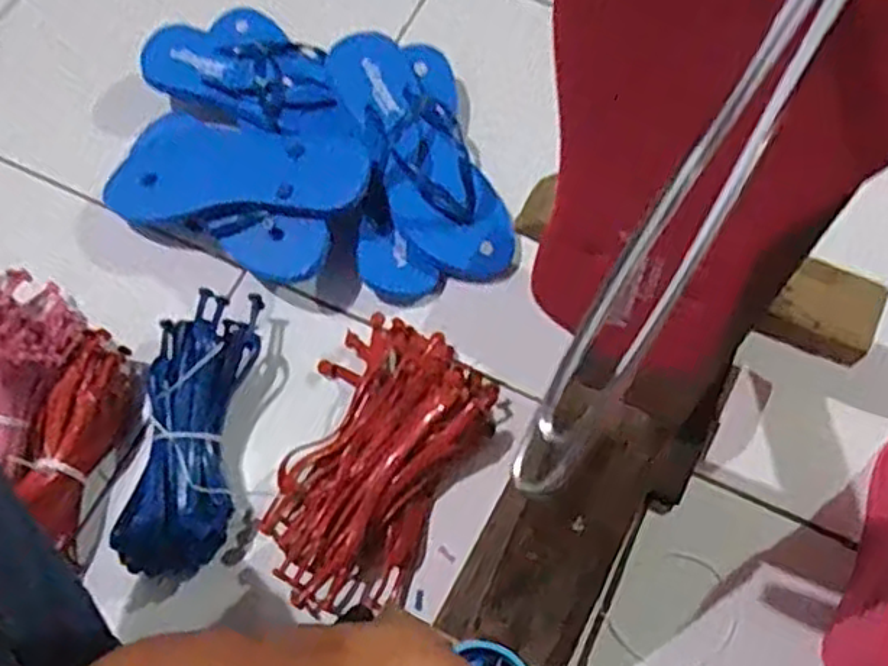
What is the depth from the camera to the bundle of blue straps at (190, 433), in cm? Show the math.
Edge pixels: (224, 298), (158, 578)
True size across the view ≈ 23.2 cm
Apparent size = √((224 − 158)² + (578 − 298)²) = 288 px
Focal length ≈ 830 px
Distance from the camera = focal length × true size ÷ apparent size = 830 × 23.2 ÷ 288 = 66.9 cm
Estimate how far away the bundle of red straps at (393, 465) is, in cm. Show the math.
Edge pixels: (442, 333), (296, 608)
True size across the view ≈ 24.7 cm
Apparent size = √((442 − 296)² + (608 − 333)²) = 311 px
Distance from the camera = focal length × true size ÷ apparent size = 830 × 24.7 ÷ 311 = 65.9 cm
